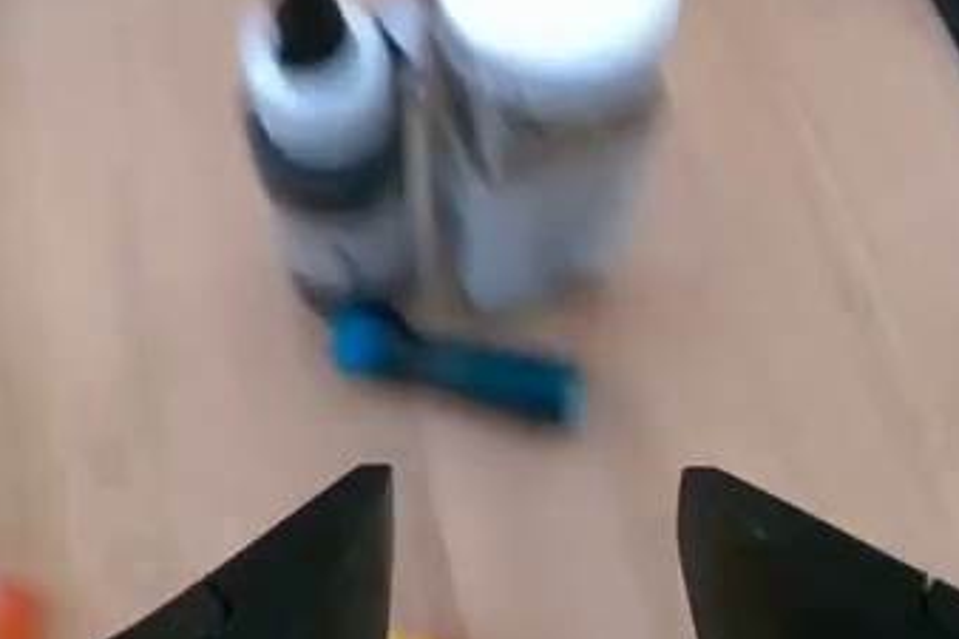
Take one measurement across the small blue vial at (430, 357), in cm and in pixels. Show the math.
Actual span: about 7.0 cm
Edge pixels: (326, 328), (583, 401)
Span in the image = sqrt((583 - 326)^2 + (401 - 328)^2) = 267 px
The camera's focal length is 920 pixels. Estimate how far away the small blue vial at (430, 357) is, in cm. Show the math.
Distance from the camera = focal length * actual span / span in the image = 920 * 7.0 / 267 = 24.1 cm
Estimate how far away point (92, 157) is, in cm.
27.6
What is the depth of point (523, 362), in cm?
24.2
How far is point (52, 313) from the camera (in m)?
0.258
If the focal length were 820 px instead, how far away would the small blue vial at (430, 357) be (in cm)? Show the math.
Distance from the camera = focal length * actual span / span in the image = 820 * 7.0 / 267 = 21.5 cm
